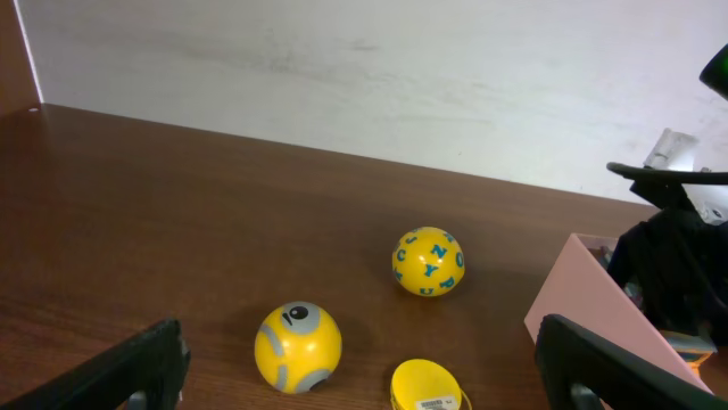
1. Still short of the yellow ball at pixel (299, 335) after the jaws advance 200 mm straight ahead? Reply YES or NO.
NO.
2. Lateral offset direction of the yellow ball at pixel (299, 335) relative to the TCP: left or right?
Left.
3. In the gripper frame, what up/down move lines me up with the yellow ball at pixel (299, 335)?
Down: 100 mm.
